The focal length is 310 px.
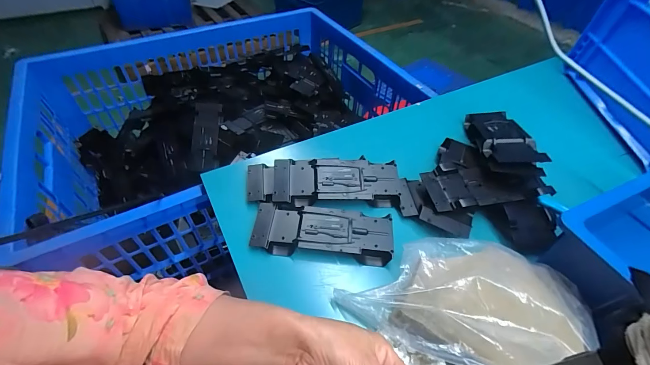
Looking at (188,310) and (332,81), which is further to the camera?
(332,81)

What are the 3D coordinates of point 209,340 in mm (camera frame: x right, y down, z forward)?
(-107, 146, 285)

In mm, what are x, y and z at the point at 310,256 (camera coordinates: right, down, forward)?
(-20, 103, 426)

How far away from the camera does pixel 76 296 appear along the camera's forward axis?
0.832 ft

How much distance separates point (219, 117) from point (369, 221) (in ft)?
1.936

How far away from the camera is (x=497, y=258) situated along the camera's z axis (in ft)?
1.250

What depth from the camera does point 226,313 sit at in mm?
297

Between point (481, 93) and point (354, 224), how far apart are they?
1.672 ft

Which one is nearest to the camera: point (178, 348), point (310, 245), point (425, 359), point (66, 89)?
point (178, 348)

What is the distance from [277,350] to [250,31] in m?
0.928

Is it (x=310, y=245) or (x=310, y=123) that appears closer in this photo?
(x=310, y=245)

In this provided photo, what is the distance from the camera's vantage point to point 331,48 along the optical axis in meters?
0.982

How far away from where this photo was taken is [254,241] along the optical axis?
420 mm

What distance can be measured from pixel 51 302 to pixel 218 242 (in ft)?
1.327

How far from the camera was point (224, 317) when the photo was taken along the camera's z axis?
0.292 meters

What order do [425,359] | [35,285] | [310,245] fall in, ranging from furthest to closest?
[310,245], [425,359], [35,285]

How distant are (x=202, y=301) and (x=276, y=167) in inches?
9.04

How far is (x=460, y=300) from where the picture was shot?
1.177ft

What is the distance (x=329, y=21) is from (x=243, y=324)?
948 mm

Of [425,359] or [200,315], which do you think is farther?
[425,359]

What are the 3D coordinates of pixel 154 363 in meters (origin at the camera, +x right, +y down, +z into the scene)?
(-0.161, 0.171, 0.292)

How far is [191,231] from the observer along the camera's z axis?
58.5cm

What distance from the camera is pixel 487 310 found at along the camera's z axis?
0.345 metres
